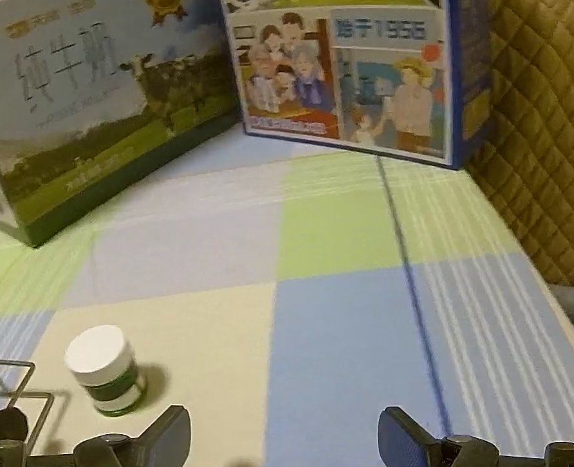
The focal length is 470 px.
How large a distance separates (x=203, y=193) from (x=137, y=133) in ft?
0.317

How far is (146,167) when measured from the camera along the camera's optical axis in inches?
17.31

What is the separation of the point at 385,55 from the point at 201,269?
0.694 ft

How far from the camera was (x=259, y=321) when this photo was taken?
250 millimetres

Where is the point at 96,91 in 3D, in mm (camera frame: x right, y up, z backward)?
(-160, 125, -377)

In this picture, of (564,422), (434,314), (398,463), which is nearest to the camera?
(398,463)

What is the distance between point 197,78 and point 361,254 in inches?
10.93

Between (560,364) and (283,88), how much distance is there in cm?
32.9

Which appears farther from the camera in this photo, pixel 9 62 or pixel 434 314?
pixel 9 62

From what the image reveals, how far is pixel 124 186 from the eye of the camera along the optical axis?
42.4 cm

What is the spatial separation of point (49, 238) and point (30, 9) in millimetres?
191

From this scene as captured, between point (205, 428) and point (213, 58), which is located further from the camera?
point (213, 58)

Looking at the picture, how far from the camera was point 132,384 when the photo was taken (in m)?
0.206

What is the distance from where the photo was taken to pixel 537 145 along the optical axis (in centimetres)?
44.9

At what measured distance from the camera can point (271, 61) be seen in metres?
0.419

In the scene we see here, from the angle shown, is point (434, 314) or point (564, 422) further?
point (434, 314)

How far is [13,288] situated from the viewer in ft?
1.038

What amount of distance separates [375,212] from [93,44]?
0.267 m

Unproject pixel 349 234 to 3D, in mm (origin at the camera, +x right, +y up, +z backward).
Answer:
(40, 0, -307)

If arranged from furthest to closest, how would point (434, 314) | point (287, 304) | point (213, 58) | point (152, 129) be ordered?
point (213, 58), point (152, 129), point (287, 304), point (434, 314)

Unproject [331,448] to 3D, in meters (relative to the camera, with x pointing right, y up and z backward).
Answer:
(0.018, -0.085, -0.178)

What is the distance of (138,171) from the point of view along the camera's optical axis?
43.4cm

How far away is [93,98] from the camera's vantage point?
37.5cm
